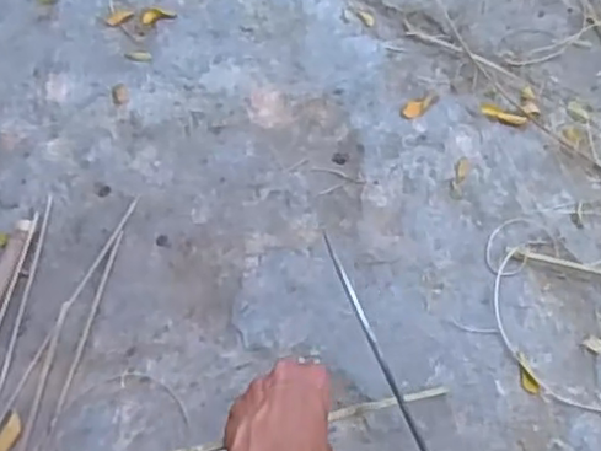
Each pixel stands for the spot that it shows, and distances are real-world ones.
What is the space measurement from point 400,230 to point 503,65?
304 millimetres

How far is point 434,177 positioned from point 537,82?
0.702 feet

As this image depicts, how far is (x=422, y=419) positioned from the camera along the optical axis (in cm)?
95.2

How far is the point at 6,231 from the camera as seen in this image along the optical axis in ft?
3.882

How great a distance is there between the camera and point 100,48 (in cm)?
131.3

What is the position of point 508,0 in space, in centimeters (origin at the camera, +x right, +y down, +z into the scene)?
(32.6, -35.0, 120.8)

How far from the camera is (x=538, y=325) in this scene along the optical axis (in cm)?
96.8

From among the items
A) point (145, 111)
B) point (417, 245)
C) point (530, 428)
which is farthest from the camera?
point (145, 111)

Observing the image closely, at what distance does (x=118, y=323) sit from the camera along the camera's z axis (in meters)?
1.096

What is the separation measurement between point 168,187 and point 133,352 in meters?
0.248

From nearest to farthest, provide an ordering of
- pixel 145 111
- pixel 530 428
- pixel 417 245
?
pixel 530 428 < pixel 417 245 < pixel 145 111

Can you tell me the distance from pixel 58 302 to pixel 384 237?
0.442 m

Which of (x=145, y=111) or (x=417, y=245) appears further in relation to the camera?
(x=145, y=111)

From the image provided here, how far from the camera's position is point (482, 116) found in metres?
1.126

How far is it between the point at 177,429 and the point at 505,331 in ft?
1.378

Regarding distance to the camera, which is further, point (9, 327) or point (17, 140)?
point (17, 140)

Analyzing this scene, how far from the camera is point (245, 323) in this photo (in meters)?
1.054

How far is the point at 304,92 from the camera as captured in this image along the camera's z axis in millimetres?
1210

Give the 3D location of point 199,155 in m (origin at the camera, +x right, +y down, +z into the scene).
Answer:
(-0.140, -0.103, 1.201)

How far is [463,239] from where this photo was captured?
3.433ft

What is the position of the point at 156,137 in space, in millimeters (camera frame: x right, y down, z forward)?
(-205, -132, 1227)

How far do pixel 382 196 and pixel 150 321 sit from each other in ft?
1.147

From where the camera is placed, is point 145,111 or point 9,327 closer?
point 9,327
